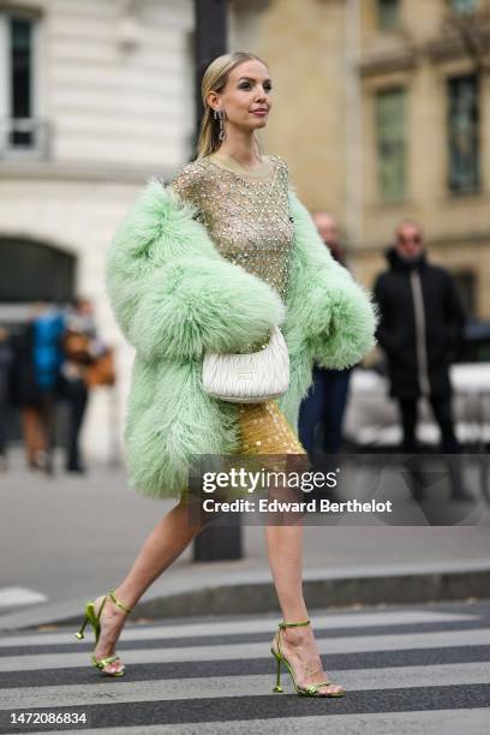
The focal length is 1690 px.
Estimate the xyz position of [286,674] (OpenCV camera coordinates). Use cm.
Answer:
(13, 96, 528)

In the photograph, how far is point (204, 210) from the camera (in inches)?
196

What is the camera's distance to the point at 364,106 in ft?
117

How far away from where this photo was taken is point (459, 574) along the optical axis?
780 cm

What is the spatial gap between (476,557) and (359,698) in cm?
377

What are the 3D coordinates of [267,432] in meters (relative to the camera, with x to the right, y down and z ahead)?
(0.06, 0.19, 4.85)

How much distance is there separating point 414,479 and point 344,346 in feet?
1.53

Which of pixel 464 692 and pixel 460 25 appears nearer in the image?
pixel 464 692

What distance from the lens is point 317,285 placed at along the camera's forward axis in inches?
202

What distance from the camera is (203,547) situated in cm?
828

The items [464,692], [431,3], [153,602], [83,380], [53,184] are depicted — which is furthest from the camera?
[431,3]

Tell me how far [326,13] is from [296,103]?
6.72ft

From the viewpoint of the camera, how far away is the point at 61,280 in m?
22.3

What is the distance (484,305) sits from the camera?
107 ft

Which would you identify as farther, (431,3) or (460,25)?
(431,3)

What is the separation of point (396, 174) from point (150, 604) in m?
28.7

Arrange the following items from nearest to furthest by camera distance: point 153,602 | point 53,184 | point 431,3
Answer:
point 153,602
point 53,184
point 431,3

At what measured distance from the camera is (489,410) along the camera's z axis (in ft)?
40.5

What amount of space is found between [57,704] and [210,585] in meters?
2.61

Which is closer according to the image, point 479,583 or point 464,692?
point 464,692

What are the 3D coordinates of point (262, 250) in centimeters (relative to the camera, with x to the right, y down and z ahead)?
(5, -35, 498)

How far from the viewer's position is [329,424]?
427 inches

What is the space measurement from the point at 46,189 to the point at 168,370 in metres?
17.3
